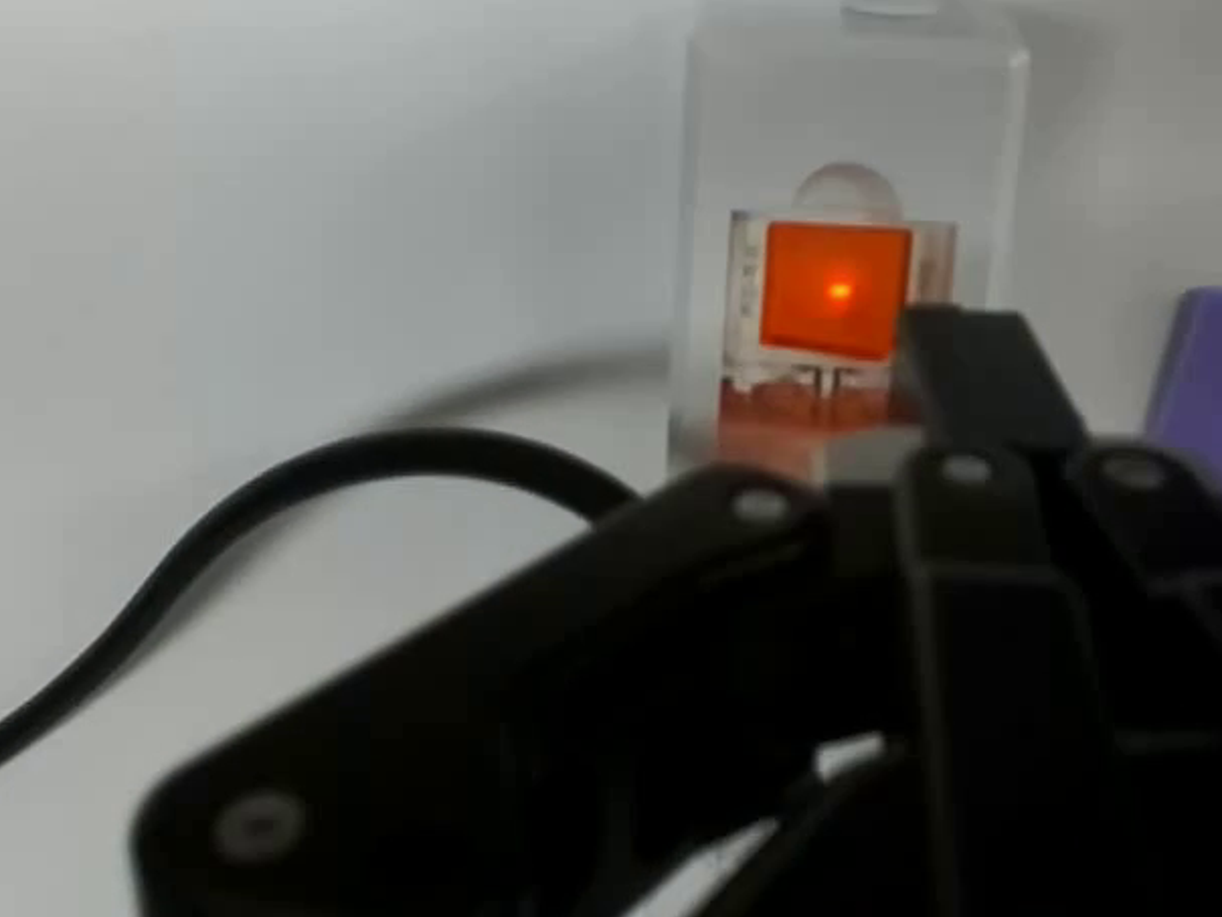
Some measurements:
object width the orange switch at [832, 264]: 2 centimeters
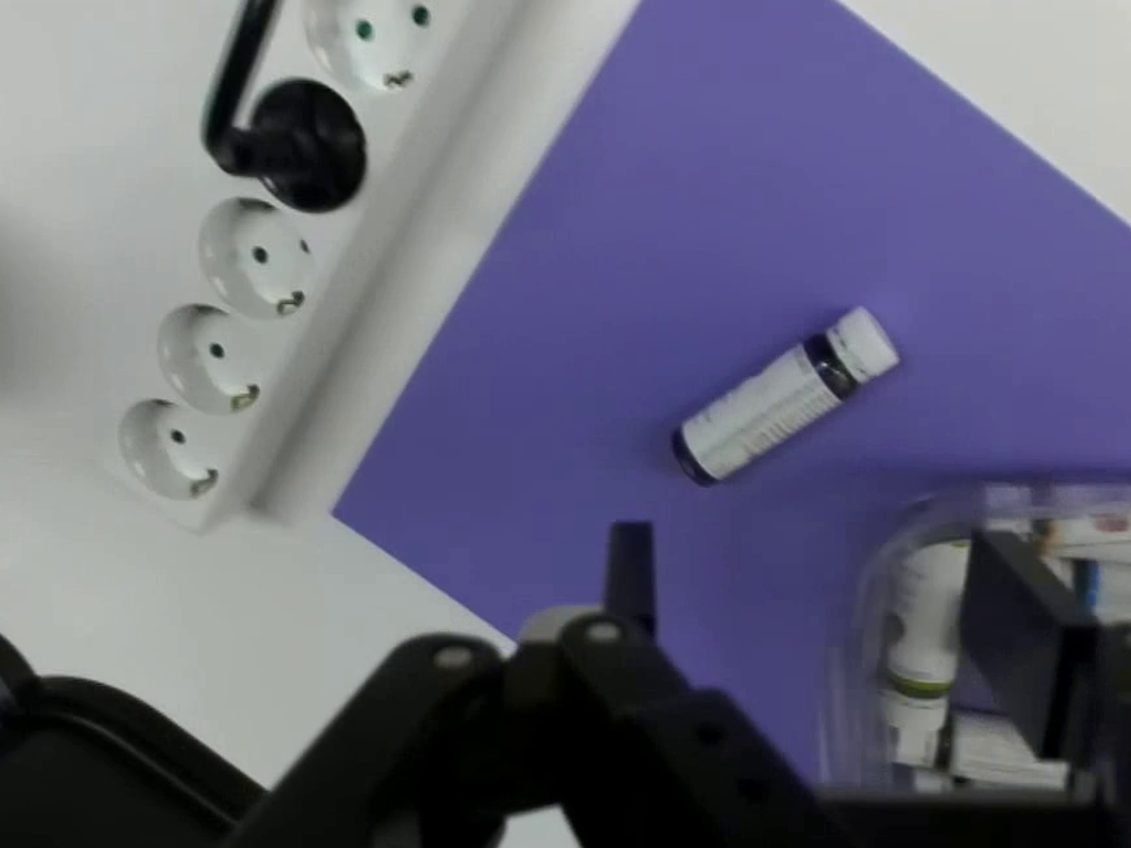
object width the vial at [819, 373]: 2 centimeters
